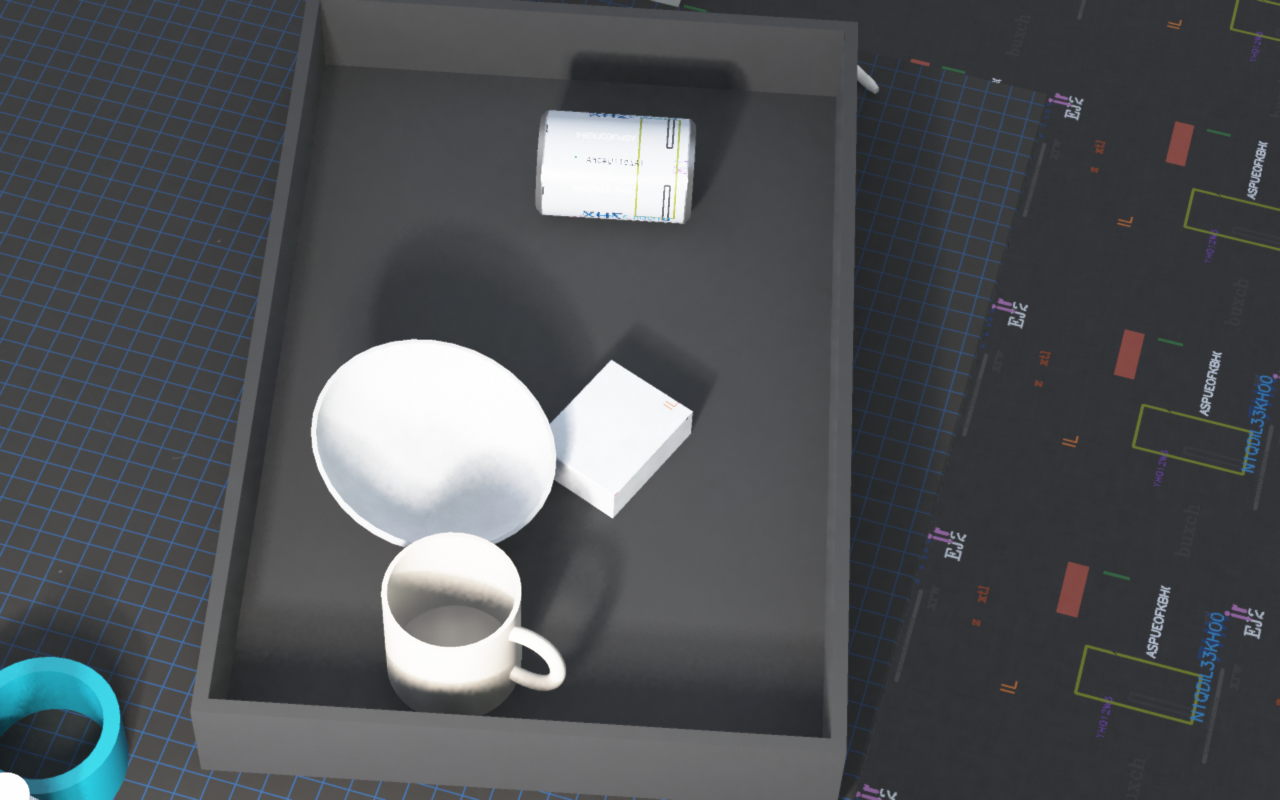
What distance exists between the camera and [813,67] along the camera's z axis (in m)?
2.157

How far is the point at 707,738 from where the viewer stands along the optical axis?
178.5 centimetres

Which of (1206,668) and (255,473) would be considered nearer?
(255,473)

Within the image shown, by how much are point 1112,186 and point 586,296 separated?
140.9 centimetres

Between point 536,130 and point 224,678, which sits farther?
point 536,130

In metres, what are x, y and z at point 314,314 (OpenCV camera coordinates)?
(-0.228, -0.060, 2.050)

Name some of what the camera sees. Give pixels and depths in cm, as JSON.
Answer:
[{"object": "mug", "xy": [458, 611], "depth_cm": 191.0}, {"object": "can", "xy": [615, 166], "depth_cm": 205.1}]

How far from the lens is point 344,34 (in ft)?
7.073

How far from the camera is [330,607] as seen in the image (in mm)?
1914

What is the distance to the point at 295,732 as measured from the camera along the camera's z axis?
5.903 feet

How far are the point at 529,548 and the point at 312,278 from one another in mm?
272

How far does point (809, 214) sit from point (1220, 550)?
3.615 feet

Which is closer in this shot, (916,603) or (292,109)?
(292,109)

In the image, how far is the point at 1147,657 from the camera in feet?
9.793

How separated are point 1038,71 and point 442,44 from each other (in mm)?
1425

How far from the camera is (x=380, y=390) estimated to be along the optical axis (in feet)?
6.391

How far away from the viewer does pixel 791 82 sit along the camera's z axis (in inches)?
85.51

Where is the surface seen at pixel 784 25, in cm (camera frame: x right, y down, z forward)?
(10.5, -27.1, 212.4)
